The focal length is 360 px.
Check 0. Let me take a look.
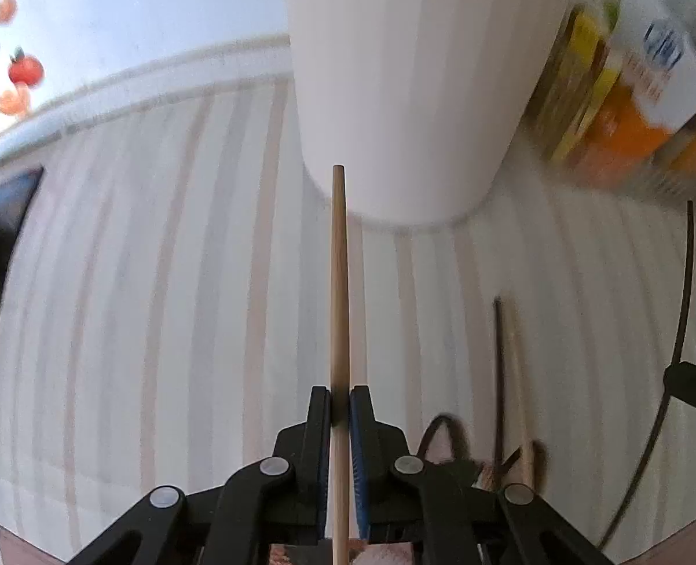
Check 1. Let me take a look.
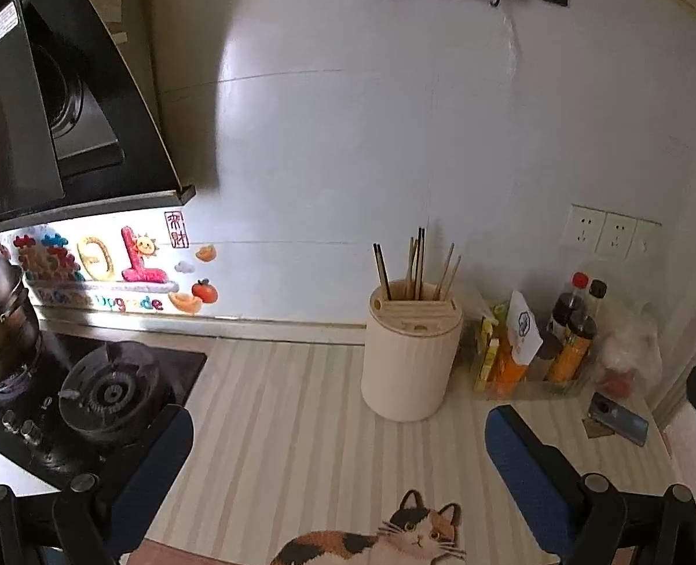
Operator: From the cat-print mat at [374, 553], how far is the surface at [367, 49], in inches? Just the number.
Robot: 26.9
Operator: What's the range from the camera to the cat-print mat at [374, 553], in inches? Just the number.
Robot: 14.4
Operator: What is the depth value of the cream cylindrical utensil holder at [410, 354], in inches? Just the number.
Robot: 18.3
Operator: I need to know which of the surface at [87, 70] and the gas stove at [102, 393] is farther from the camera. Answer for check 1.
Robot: gas stove at [102, 393]
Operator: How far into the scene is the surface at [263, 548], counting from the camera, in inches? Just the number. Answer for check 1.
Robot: 14.5
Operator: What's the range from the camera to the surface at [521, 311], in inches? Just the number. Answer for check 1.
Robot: 21.1
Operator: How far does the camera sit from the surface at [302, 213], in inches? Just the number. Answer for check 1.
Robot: 22.5
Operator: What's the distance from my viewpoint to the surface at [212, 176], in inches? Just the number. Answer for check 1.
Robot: 21.2
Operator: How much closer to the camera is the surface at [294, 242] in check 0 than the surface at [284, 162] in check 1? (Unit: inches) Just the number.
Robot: 10.7
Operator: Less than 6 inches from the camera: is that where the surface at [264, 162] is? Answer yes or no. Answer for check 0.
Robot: no
